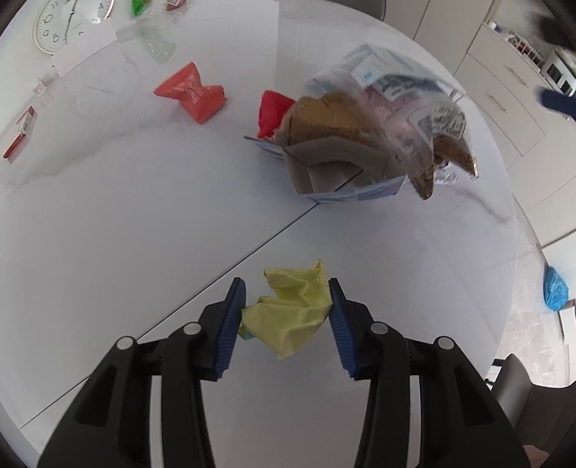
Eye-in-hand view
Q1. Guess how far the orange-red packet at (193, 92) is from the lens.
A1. 7.0 in

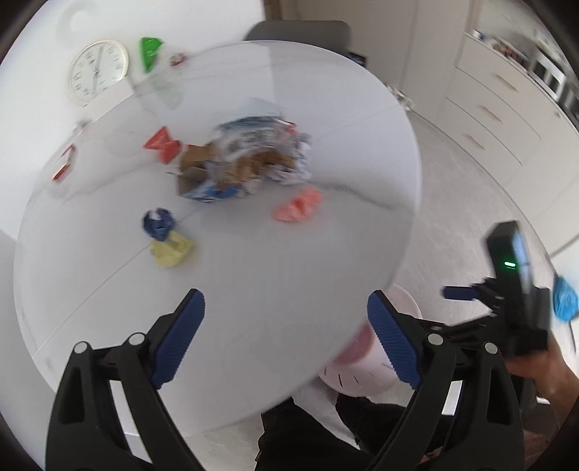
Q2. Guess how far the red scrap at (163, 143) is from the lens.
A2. 12.7 in

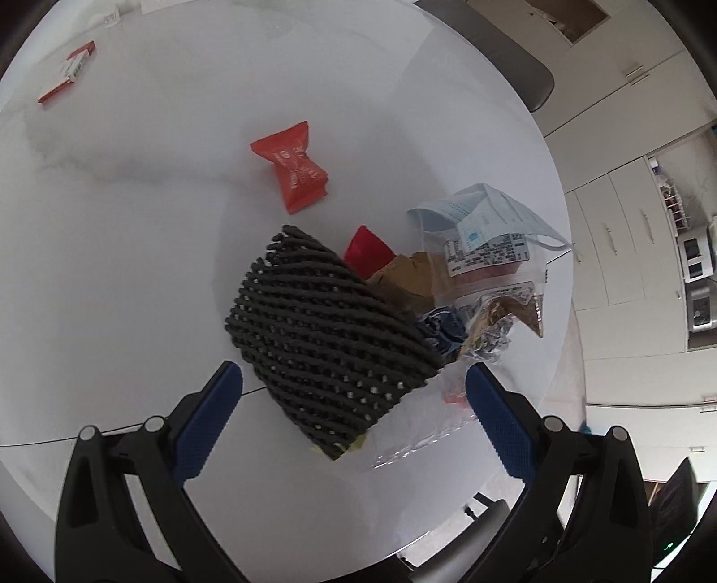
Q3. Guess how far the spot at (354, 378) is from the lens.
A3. 5.2 in

